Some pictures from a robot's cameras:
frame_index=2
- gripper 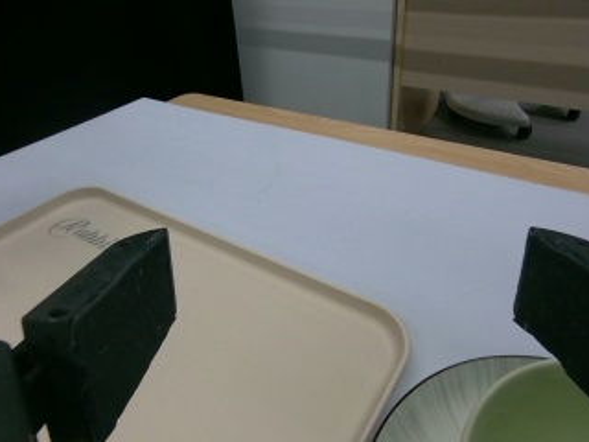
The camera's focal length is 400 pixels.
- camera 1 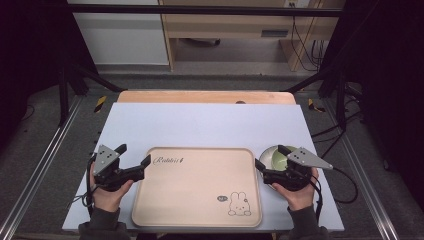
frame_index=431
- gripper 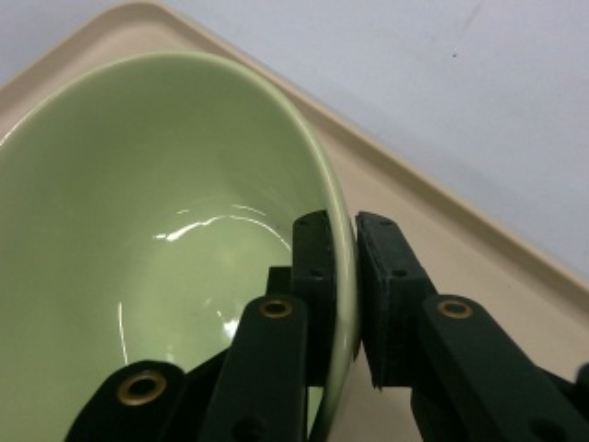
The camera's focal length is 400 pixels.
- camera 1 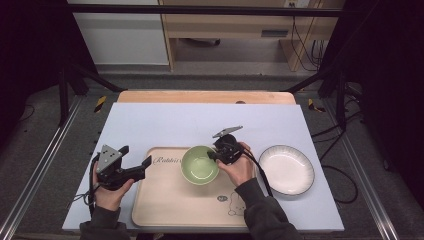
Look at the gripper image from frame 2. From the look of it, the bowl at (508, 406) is 157 mm from the camera.
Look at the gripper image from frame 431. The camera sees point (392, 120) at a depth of 185 mm.
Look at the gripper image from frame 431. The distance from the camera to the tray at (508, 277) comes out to 144 mm.
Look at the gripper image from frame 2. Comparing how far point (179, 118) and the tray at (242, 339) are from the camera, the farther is point (179, 118).
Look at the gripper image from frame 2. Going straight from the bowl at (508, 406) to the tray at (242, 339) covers 161 mm.
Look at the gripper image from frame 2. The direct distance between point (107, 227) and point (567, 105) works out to 1351 mm.
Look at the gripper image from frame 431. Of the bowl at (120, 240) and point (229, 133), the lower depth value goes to point (229, 133).
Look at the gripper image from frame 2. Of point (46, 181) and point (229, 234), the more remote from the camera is point (46, 181).
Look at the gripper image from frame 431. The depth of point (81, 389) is 148 mm.
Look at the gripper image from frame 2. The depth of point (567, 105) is 1195 mm.
